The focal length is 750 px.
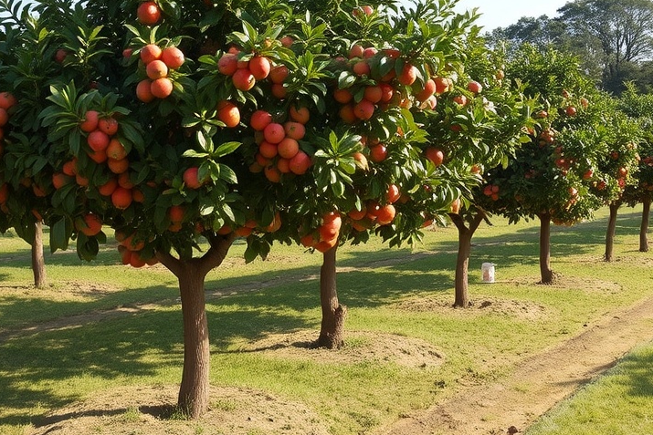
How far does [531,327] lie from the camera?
47.6ft

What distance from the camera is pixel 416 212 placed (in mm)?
8986

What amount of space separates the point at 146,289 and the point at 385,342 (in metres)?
9.09

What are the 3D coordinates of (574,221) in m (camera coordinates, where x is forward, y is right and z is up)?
(17.72, 5.80, -0.07)

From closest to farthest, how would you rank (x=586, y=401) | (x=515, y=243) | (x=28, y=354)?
1. (x=586, y=401)
2. (x=28, y=354)
3. (x=515, y=243)

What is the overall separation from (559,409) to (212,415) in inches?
163

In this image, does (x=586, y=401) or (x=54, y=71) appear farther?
(x=586, y=401)

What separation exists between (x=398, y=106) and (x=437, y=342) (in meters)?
7.15

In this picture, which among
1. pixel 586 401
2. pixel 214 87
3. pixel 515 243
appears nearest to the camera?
pixel 214 87

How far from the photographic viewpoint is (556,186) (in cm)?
1583

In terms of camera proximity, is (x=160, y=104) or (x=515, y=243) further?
(x=515, y=243)

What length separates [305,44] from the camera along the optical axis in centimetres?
645

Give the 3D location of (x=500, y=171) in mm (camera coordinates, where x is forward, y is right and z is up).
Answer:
(16571, 3816, 1017)

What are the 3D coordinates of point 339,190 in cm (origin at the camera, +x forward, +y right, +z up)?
(611, 10, 23)

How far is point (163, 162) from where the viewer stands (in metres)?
6.27

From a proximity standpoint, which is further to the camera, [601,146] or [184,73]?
[601,146]

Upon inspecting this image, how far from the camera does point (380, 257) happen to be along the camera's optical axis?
2625 cm

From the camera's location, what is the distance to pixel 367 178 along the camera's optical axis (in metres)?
6.94

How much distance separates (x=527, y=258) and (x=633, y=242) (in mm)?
8088

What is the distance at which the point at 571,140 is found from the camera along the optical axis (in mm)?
15926

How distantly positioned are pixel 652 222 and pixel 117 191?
4143cm

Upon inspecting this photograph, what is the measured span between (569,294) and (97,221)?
545 inches

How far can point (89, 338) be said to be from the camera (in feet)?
44.8
